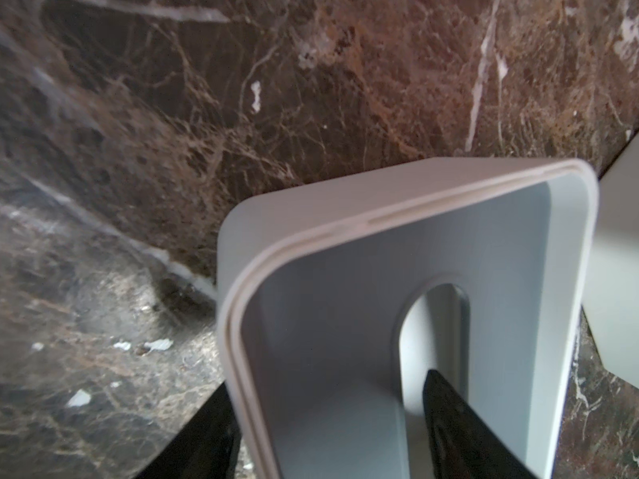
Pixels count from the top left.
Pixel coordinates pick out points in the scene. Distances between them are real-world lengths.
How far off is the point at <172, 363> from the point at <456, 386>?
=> Around 0.113m
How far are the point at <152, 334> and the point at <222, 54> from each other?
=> Around 0.099m
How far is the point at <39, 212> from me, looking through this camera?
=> Around 0.086m
